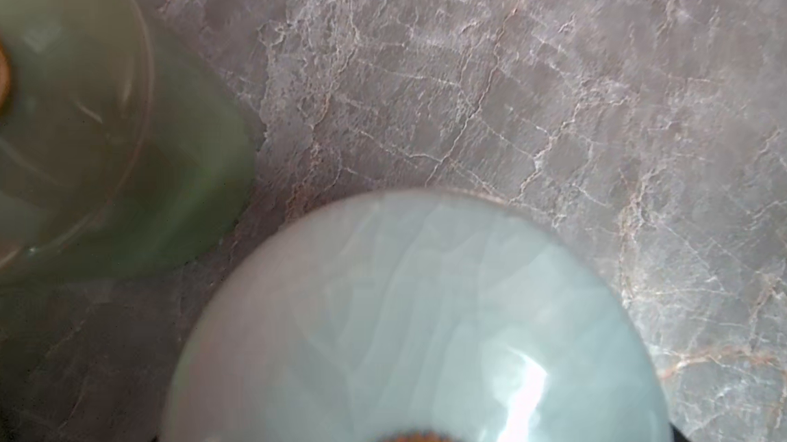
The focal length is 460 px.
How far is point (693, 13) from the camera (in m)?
0.20
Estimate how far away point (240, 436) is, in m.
0.06
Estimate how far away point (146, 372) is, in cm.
16.8
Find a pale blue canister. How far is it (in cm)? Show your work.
Location: (401, 333)
Edge pixels: (172, 380), (659, 380)
Apparent size = 659 - 172 = 487 px
Physical size ≈ 7.6 cm
Depth = focal length · physical size / apparent size = 460 · 7.6 / 487 = 7.2 cm
